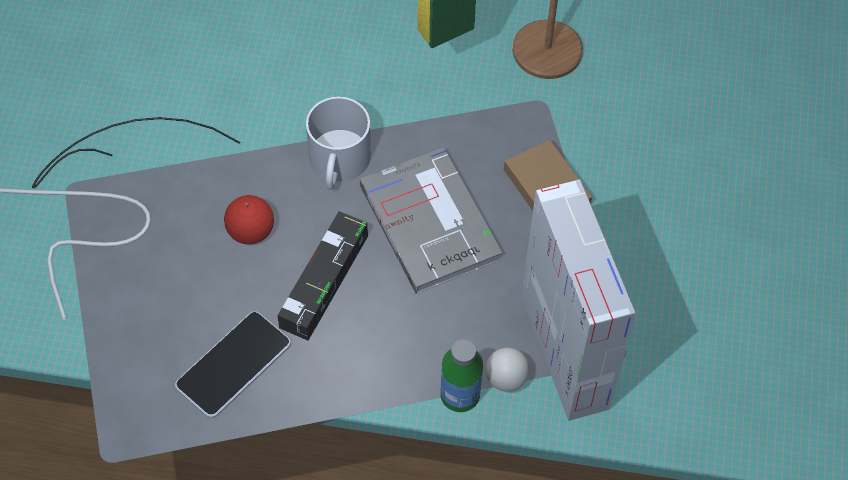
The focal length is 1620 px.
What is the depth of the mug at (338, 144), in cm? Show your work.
True span ≈ 11.6 cm
Edges: (336, 97), (340, 181)
Apparent span = √((340 - 336)² + (181 - 97)²) = 84 px
Distance from the camera = focal length · true span / apparent span = 1620 · 11.6 / 84 = 223.7 cm
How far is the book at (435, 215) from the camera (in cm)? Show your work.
True span ≈ 13.2 cm
Edges: (389, 240), (471, 198)
Apparent span = √((471 - 389)² + (240 - 198)²) = 92 px
Distance from the camera = focal length · true span / apparent span = 1620 · 13.2 / 92 = 232.4 cm
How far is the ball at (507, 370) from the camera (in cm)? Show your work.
True span ≈ 5.5 cm
Edges: (507, 348), (507, 391)
Apparent span = 391 - 348 = 43 px
Distance from the camera = focal length · true span / apparent span = 1620 · 5.5 / 43 = 207.2 cm
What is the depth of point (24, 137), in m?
2.303
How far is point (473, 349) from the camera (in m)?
2.002
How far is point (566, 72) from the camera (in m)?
2.362
